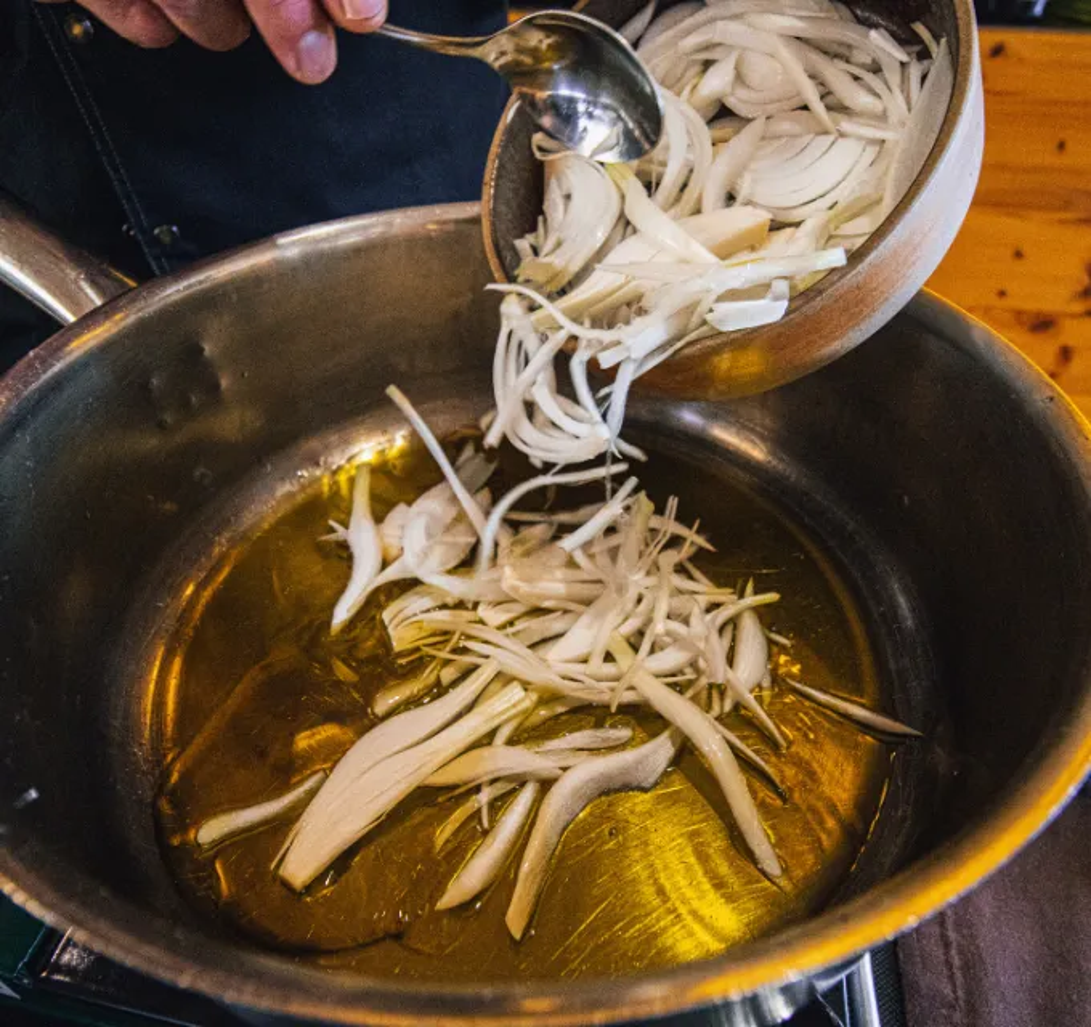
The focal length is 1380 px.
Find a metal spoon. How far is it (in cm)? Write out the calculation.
Location: (567, 79)
Edge pixels: (387, 24), (660, 127)
Apparent span = √((660 − 387)² + (127 − 24)²) = 292 px
Actual span ≈ 9.0 cm
Distance = focal length × actual span / apparent span = 1380 × 9.0 / 292 = 42.5 cm
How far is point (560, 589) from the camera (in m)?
0.466
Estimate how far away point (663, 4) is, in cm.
44.8
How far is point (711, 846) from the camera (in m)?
0.404
